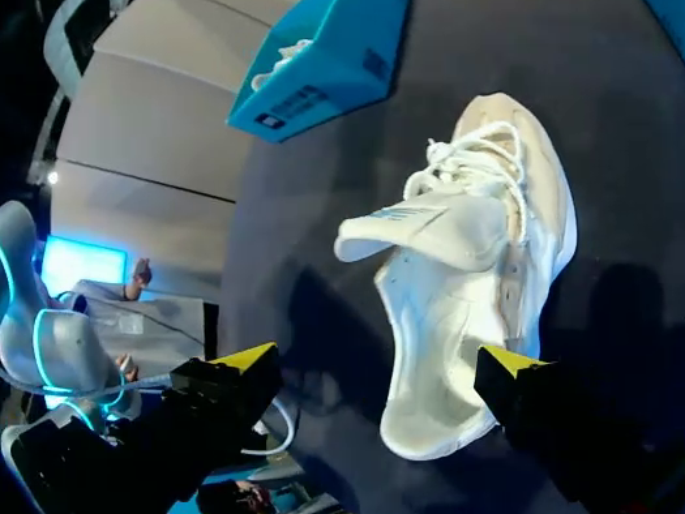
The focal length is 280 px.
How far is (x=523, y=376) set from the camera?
0.07 meters

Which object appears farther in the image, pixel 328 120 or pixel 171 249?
pixel 171 249

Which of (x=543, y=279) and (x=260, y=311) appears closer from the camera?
(x=543, y=279)

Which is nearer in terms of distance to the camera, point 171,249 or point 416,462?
point 416,462

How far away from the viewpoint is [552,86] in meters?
0.17

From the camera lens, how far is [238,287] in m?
0.68

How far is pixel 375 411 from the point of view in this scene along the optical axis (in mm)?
295

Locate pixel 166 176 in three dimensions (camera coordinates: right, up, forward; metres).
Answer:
(-1.117, 0.479, 1.411)

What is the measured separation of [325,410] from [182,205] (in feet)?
5.41

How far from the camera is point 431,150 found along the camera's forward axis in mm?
168

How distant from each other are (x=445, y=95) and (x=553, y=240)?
22.6 cm

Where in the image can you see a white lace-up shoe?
[478, 256]

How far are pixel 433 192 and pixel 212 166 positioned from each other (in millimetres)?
1769

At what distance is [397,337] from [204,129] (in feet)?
5.77

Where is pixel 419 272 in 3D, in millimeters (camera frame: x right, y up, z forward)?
(46, -9, 162)

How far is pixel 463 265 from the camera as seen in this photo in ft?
0.27

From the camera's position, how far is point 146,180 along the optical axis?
1347 mm

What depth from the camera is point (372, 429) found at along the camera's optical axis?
294mm
